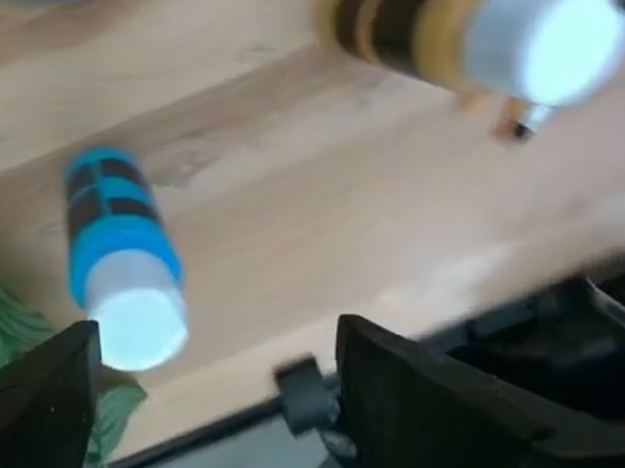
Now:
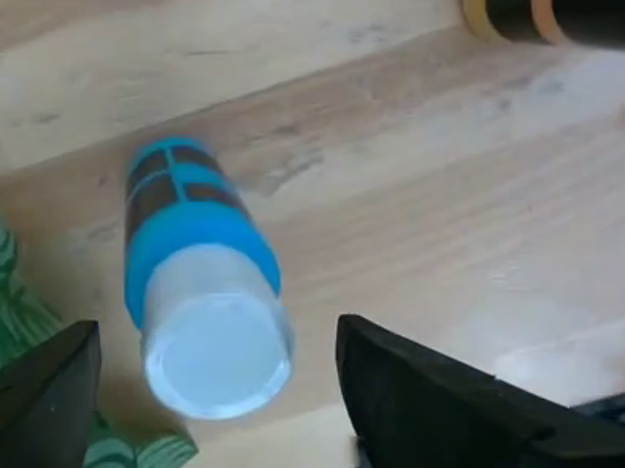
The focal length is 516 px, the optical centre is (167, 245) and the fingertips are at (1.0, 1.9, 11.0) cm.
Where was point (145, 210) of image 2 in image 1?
[80, 221]
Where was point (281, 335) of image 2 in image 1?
[178, 311]
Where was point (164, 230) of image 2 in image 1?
[95, 238]
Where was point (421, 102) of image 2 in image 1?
[297, 104]
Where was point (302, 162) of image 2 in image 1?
[208, 158]
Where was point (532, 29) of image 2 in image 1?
[363, 56]
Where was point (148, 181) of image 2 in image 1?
[81, 194]
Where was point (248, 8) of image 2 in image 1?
[152, 41]
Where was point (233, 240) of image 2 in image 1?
[145, 244]
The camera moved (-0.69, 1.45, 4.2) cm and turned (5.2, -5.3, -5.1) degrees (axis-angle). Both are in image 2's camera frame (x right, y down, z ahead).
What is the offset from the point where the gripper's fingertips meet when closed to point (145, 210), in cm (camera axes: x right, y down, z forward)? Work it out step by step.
Same point in image 1: (80, 221)
Lens distortion: small
Corrected for the turn = (80, 221) rotated by (-5.2, 5.3, 5.1) degrees = (129, 262)
Shift in y = 262 - 210 = 52 px
Pixels from centre = 262 - 245 = 17 px
Depth = (focal length × move down - pixels from centre × move ahead) / shift = (516 × 1.45 - 17 × 4.2) / 52 = (748.2 - 71.4) / 52 = 676.8 / 52 = 13.0 cm
Right of the camera = (x - centre x) × depth / focal length = (145 - 167) × 13.0 / 516 = -0.6 cm
Down from the camera = (y - centre y) × depth / focal length = (210 - 245) × 13.0 / 516 = -0.9 cm
From the fingertips = (right, down, depth) - fingertips = (-0.6, -0.9, 13.0) - (1.0, 1.9, 11.0) = (-1.6, -2.8, 2.0) cm
Would the fingertips close on that exact spot? no
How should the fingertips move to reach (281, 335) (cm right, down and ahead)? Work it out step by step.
Same point in image 1: (178, 311)
Lens distortion: small
Corrected for the turn = (178, 311) rotated by (-5.2, 5.3, 5.1) degrees = (218, 363)
Shift in x = 218 - 281 = -63 px
Pixels from centre = 218 - 167 = 51 px
Depth = (focal length × move right - pixels from centre × move ahead) / shift = (516 × (-0.69) - 51 × 4.2) / (-63) = (-356.04 - 214.2) / (-63) = -570.24 / (-63) = 9.1 cm
Right of the camera = (x - centre x) × depth / focal length = (281 - 167) × 9.1 / 516 = 2.0 cm
Down from the camera = (y - centre y) × depth / focal length = (335 - 245) × 9.1 / 516 = 1.6 cm
From the fingertips = (right, down, depth) - fingertips = (2.0, 1.6, 9.1) - (1.0, 1.9, 11.0) = (1.0, -0.3, -1.9) cm
Would the fingertips close on that exact spot? yes
